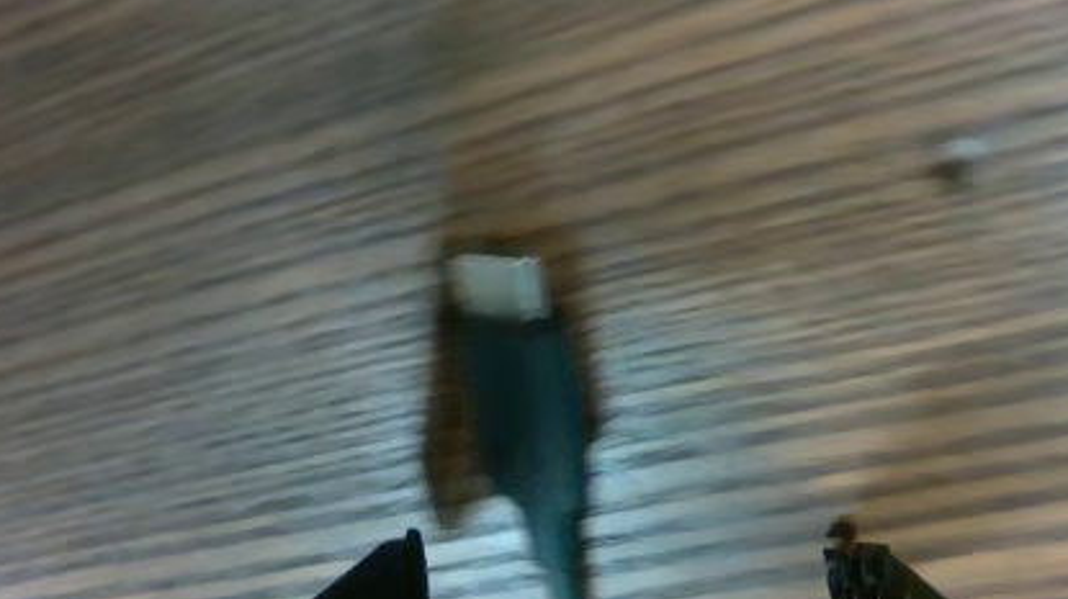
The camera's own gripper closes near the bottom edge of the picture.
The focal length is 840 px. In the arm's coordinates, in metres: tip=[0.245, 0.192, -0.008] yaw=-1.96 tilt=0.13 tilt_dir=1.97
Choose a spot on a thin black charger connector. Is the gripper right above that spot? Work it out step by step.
Thin black charger connector: pixel (521, 379)
Where the gripper would land: (638, 537)
Gap right in the picture ≈ -0.012 m
Gap up in the picture ≈ 0.026 m
Picture right, in the arm's axes = (cos(yaw), sin(yaw)) = (cos(-1.96), sin(-1.96)) = (-0.379, -0.925)
Picture up, in the arm's axes = (-sin(yaw), cos(yaw)) = (0.925, -0.379)
Move = gap right × picture right + gap up × picture up = -0.012 × (-0.379, -0.925) + 0.026 × (0.925, -0.379) = (0.029, 0.001) m
Goal = tip + move = (0.245, 0.192) + (0.029, 0.001) = (0.274, 0.193) m
Distance to move = √(0.029² + 0.001²) = 0.029 m
Lined up (within 0.02 m)? 0.029 ≥ 0.02, so no
